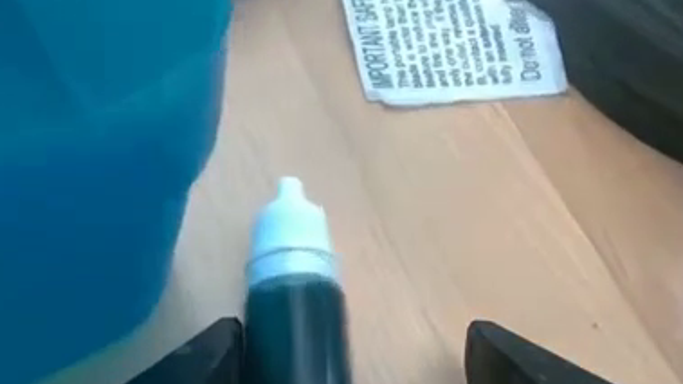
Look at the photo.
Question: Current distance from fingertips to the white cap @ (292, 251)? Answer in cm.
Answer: 2.4 centimeters.

